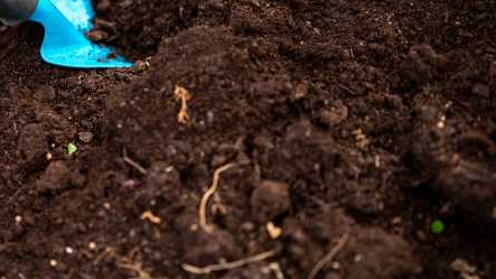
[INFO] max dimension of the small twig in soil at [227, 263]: 5.6 cm.
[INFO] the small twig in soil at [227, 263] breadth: 0.4 cm.
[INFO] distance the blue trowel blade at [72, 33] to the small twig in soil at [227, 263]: 21.9 cm.
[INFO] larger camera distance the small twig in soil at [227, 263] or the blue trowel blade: The blue trowel blade.
